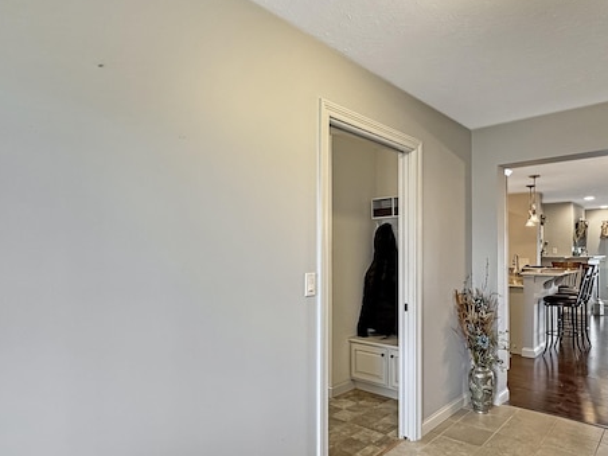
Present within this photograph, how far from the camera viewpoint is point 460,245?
10.6ft

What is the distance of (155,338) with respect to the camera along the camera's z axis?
4.81 feet

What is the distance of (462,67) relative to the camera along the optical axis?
2.33 meters

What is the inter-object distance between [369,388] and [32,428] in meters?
2.95

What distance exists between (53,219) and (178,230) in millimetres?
393

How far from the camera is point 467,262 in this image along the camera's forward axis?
131 inches

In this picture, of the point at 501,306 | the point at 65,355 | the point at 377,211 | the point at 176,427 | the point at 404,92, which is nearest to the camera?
the point at 65,355

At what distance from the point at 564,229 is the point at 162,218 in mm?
9427

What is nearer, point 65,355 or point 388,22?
point 65,355

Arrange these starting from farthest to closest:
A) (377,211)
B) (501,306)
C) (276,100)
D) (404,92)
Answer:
(377,211) > (501,306) > (404,92) > (276,100)

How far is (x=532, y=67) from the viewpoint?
2279 millimetres

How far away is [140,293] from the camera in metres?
1.44

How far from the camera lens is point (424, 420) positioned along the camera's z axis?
2.76 metres

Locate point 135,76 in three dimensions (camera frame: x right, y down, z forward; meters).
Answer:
(-0.58, -0.53, 1.46)

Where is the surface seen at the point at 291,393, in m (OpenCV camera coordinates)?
(-0.05, 0.80, 1.91)

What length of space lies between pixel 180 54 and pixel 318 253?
107 cm

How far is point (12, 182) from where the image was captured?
121cm

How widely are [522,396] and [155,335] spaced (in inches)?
133

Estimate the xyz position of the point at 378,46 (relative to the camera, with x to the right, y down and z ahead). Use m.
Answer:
(0.41, -0.97, 2.14)

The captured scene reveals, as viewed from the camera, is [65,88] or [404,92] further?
[404,92]

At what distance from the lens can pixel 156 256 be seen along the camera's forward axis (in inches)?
58.2

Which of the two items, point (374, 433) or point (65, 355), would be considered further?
point (374, 433)

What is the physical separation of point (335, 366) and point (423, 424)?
1.04 metres
